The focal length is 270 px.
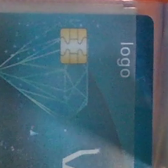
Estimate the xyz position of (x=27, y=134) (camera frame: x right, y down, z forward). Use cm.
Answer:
(-1.9, 1.7, 9.2)

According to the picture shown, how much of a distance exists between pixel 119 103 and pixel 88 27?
0.086ft

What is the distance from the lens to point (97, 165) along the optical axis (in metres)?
0.090

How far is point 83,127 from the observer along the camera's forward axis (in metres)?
0.087

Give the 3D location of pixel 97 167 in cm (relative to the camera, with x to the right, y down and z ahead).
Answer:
(0.4, 2.7, 9.0)

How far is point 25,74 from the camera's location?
0.089m

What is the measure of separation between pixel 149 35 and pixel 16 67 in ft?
0.148

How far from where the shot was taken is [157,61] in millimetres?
92

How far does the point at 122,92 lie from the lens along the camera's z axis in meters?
0.089

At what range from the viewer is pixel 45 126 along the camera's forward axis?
9.1 centimetres

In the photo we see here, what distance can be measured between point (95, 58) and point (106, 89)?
1.0 centimetres

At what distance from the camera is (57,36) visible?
8.7 cm

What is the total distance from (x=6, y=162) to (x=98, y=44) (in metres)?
0.049

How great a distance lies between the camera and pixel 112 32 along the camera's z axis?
0.089m
